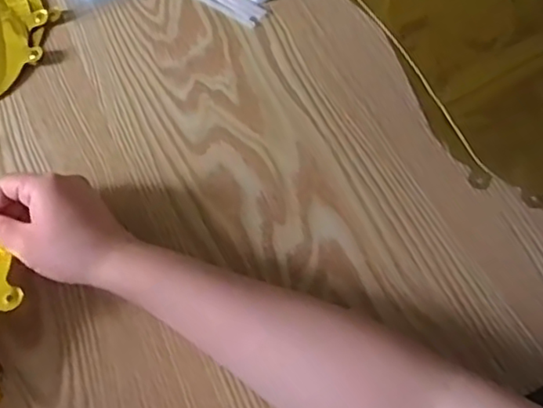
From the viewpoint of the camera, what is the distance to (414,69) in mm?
522

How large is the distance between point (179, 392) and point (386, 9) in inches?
13.90

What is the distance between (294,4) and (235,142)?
0.15m

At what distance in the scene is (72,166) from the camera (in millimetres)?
481

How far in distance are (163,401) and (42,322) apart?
10.0cm

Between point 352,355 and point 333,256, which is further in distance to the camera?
point 333,256

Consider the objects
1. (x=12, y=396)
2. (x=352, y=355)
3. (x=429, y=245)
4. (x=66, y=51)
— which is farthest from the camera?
(x=66, y=51)

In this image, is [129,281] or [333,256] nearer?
[129,281]

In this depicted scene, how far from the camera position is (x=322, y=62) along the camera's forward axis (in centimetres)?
52.2

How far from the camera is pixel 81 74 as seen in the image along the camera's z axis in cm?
51.3

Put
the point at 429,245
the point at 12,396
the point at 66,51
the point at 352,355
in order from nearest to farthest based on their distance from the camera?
1. the point at 352,355
2. the point at 12,396
3. the point at 429,245
4. the point at 66,51

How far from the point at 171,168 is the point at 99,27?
156 millimetres

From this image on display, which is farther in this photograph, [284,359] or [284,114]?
[284,114]

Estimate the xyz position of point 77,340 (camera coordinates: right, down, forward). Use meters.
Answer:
(-0.134, 0.092, 0.435)

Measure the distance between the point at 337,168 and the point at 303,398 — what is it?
0.586ft

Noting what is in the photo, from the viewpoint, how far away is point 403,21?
535mm

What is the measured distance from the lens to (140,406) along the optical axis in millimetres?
422

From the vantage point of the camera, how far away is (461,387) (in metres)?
0.36

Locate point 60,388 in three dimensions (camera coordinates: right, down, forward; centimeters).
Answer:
(-14.1, 12.1, 42.3)

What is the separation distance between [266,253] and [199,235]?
0.167ft

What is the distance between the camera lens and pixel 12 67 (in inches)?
20.09

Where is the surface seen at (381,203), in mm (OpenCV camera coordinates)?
(83, -2, 477)

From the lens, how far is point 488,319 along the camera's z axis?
0.45m
